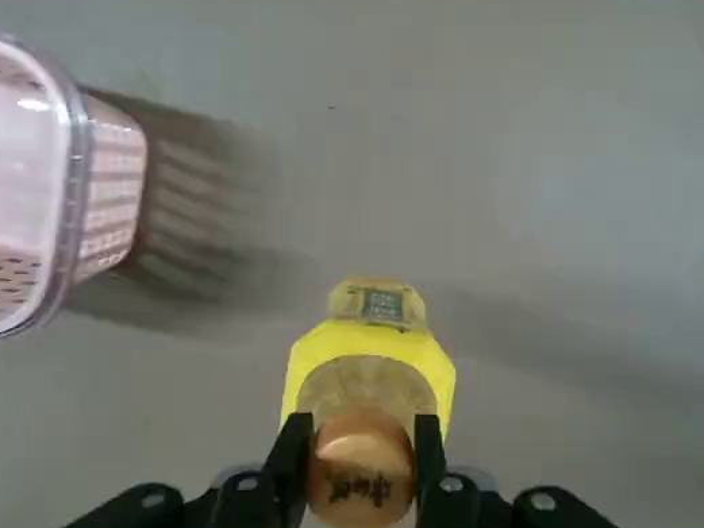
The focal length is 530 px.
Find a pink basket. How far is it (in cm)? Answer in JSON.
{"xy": [16, 235], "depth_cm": 50.0}
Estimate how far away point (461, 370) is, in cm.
54.6
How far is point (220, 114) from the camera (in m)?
0.496
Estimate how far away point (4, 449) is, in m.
0.541
